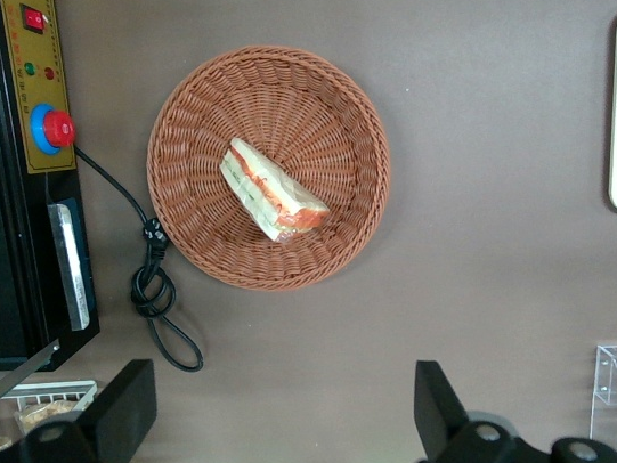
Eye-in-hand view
**between the surface at (266, 229) and the surface at (261, 383) which is further from camera**
The surface at (261, 383) lies farther out.

**Measure how far the surface at (94, 160) and the surface at (587, 398) are from each other. A rough figure will do.**
Around 776mm, point to point.

**Please estimate how far the surface at (406, 22) lies from the surface at (266, 229). A rough figure will do.**
Best guess: 316mm.

**Does the surface at (587, 398) sit beyond the 350mm mark from the camera? Return a boolean.**
true

